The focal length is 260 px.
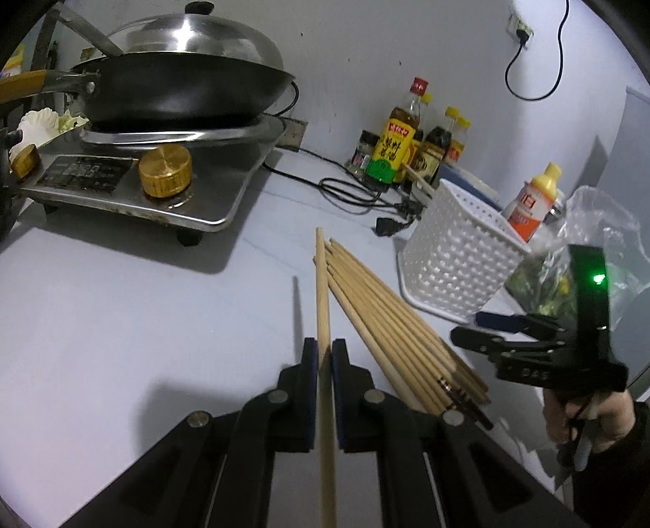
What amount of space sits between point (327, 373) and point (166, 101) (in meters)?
0.258

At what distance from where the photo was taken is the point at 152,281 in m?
0.172

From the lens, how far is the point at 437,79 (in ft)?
1.492

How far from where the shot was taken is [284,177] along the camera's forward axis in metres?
0.412

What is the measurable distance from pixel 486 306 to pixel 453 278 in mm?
146

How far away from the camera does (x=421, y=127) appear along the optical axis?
53.5 cm

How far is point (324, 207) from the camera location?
1.192ft

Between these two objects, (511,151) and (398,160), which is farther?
(511,151)

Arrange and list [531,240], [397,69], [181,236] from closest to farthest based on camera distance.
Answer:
[181,236] → [531,240] → [397,69]

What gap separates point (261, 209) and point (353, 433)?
11.08 inches

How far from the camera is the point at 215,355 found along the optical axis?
0.149m

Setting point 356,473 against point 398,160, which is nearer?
point 356,473

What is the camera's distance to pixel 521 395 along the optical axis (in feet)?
0.660

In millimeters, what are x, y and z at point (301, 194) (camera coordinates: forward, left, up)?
(376, 35, 104)

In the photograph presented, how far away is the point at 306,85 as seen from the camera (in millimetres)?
473

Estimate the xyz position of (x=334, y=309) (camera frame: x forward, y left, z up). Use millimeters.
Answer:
(217, -8, -39)

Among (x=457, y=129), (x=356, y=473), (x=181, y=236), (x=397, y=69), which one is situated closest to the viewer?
(x=356, y=473)

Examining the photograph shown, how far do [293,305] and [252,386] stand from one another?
7.9cm

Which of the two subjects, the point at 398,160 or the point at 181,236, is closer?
the point at 181,236

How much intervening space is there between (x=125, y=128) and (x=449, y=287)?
0.368 m

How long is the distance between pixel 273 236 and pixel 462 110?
1.943ft

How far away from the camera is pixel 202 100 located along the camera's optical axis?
190 millimetres

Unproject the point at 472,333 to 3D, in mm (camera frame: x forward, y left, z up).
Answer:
(190, -129, -58)
